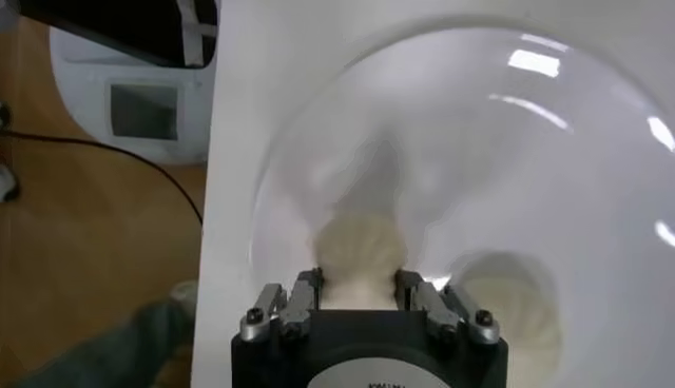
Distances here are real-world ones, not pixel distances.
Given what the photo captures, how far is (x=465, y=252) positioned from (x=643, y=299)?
12.8cm

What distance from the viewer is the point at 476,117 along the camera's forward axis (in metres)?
0.254

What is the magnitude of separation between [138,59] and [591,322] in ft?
2.931

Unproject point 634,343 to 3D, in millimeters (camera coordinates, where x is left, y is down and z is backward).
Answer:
(-212, 107, -248)

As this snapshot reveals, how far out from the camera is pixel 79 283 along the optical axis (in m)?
1.105

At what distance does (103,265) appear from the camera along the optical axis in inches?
43.16

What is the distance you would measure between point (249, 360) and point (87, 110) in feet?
3.114

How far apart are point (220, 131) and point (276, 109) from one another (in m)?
0.049

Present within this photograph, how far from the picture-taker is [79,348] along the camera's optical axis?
2.534 feet

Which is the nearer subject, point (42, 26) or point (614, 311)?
point (614, 311)

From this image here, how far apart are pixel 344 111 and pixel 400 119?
0.138 ft

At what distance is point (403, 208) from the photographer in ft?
0.865

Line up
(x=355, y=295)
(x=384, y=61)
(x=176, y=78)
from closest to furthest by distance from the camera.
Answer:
(x=355, y=295) < (x=384, y=61) < (x=176, y=78)

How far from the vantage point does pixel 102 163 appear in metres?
1.082

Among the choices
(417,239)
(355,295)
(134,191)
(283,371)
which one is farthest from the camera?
(134,191)

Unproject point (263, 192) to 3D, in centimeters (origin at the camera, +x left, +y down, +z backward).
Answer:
(5.6, -0.2, -24.8)

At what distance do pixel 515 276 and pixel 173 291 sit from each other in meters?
1.051

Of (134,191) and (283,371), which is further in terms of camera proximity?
(134,191)

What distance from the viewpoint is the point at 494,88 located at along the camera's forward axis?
0.247 metres

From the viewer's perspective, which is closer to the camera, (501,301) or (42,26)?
(501,301)

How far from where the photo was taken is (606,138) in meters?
0.242

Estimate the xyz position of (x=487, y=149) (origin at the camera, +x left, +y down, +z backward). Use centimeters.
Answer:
(-10.9, -3.5, -25.7)

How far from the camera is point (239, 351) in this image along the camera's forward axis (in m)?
0.136
